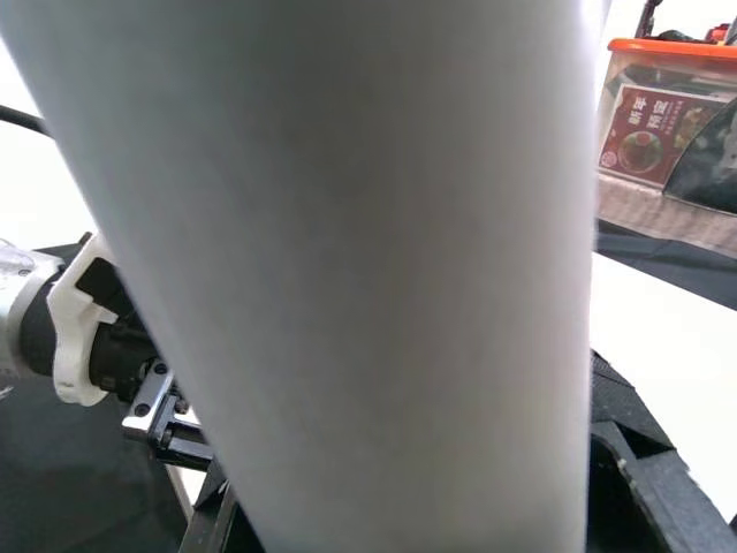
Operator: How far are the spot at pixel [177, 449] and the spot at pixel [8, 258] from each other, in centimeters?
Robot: 12 cm.
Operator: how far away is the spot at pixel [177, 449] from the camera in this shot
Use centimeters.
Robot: 21 cm.
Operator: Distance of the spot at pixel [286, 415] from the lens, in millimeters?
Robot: 56 mm.
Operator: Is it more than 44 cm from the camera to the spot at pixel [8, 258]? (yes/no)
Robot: No.
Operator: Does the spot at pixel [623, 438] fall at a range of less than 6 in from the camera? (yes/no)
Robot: Yes.
